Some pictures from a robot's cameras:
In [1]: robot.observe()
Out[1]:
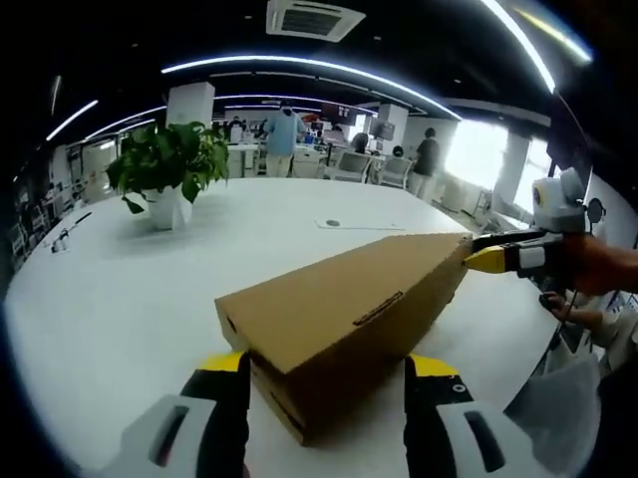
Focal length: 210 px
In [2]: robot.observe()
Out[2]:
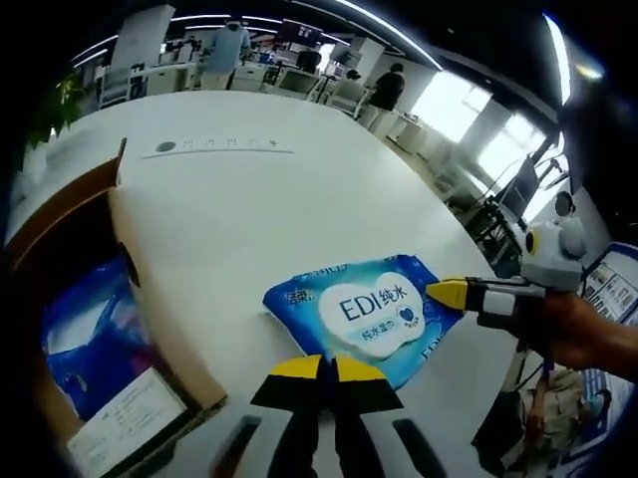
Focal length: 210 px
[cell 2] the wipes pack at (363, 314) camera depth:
151 mm.
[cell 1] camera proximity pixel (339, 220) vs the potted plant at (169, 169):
The potted plant at (169, 169).
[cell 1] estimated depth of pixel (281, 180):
987 mm.
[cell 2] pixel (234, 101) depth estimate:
476 mm.
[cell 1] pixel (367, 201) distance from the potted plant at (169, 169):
734 mm.
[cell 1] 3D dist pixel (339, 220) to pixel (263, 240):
253 mm.
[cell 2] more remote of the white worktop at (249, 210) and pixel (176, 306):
The white worktop at (249, 210).
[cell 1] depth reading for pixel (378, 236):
579 mm.
